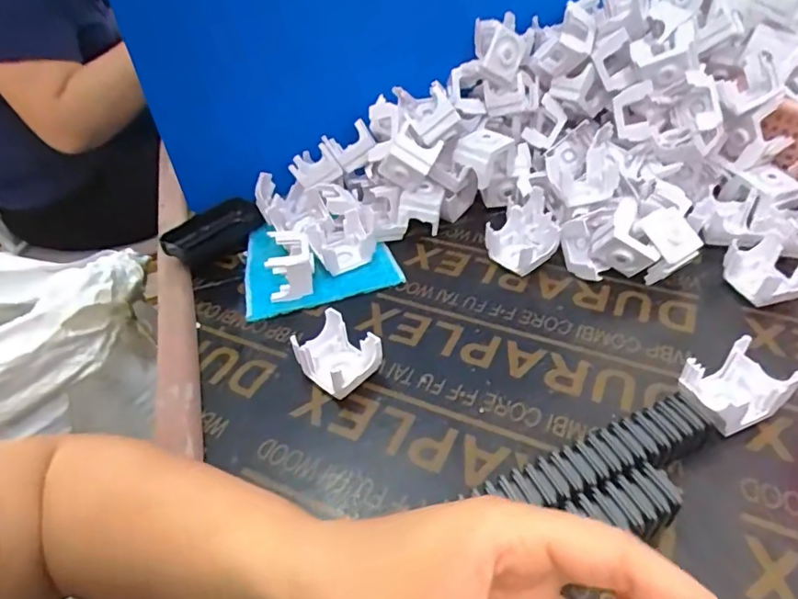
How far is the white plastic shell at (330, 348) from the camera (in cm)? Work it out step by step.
Edges: (291, 335), (345, 397)
Physical size ~ 6.3 cm
Size in the image = sqrt((345 - 291)**2 + (397 - 335)**2) = 82 px
Focal length ~ 520 px
Depth = focal length * physical size / size in the image = 520 * 6.3 / 82 = 40.0 cm
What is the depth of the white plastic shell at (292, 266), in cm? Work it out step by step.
Edges: (288, 230), (288, 301)
Physical size ~ 6.6 cm
Size in the image = 301 - 230 = 71 px
Depth = focal length * physical size / size in the image = 520 * 6.6 / 71 = 48.3 cm
